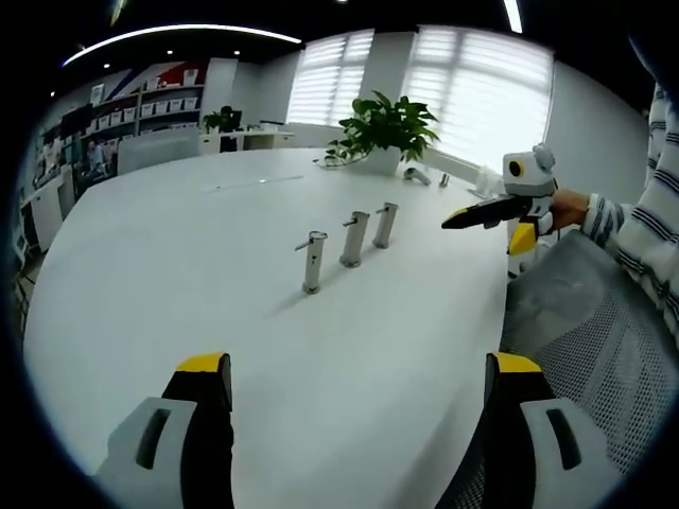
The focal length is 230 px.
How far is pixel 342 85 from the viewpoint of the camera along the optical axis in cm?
262.4

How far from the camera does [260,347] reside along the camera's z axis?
155mm

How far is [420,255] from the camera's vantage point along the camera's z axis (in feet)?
1.106

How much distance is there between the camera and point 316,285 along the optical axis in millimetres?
221

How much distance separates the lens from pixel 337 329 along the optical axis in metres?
0.188

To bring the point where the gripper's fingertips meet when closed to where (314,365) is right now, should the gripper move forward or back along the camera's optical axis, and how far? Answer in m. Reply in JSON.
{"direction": "forward", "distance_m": 0.038}

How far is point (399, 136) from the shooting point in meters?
0.765

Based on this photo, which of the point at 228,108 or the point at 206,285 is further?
the point at 228,108

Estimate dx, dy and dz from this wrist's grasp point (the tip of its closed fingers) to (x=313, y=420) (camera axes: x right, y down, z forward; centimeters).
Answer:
(-3.0, 4.6, 0.1)

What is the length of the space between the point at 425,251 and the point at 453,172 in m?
2.154

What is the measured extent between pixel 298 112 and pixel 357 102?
131.03 inches

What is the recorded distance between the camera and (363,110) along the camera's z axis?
2.586ft

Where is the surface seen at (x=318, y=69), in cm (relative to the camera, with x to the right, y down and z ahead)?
(-59.1, -319.8, 274.7)

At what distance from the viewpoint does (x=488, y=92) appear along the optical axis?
153.2cm

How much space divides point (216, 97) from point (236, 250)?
535.1 centimetres

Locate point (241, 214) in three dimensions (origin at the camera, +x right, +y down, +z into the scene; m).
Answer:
(-0.188, -0.074, 0.336)

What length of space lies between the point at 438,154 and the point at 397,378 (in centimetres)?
245.9

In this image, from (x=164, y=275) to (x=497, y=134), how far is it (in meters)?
2.580

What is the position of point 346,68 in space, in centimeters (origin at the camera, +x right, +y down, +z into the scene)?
(-11.2, -286.3, 246.6)

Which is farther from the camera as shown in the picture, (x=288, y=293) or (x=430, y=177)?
(x=430, y=177)

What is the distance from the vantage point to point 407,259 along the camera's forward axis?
316mm

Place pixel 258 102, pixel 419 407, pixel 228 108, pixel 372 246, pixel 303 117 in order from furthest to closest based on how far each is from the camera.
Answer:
1. pixel 258 102
2. pixel 303 117
3. pixel 228 108
4. pixel 372 246
5. pixel 419 407

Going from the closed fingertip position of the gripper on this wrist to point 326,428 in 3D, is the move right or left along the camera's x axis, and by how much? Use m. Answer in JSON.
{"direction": "left", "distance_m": 0.021}

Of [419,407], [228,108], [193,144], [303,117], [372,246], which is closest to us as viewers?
[419,407]

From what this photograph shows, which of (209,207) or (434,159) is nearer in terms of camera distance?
(209,207)

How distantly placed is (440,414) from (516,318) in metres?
0.227

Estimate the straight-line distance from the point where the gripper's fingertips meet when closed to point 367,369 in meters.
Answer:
0.052
